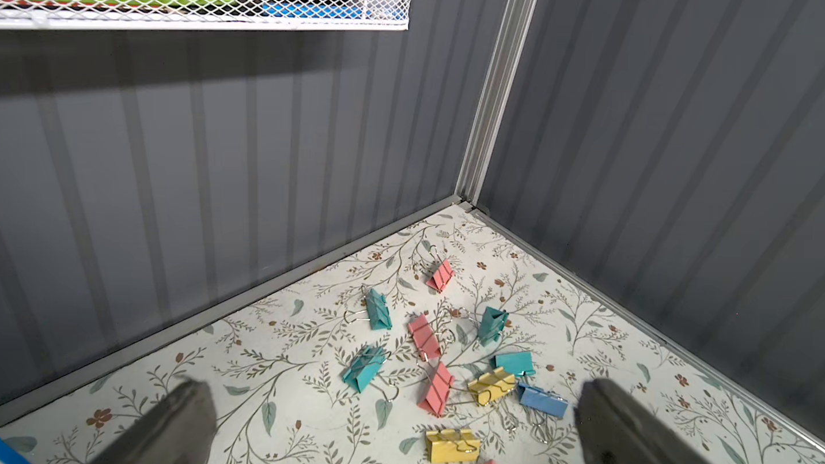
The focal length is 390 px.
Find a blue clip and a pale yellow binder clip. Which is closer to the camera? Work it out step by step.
Blue clip: pixel (369, 361), depth ≈ 44.3 cm
Pale yellow binder clip: pixel (454, 445), depth ≈ 38.3 cm
Compare the depths: 38.3 < 44.3
Closer: pale yellow binder clip
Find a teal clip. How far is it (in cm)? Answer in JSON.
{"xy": [492, 322], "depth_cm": 48.5}
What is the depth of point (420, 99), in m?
0.626
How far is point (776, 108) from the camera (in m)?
0.484
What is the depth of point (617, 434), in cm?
7.9
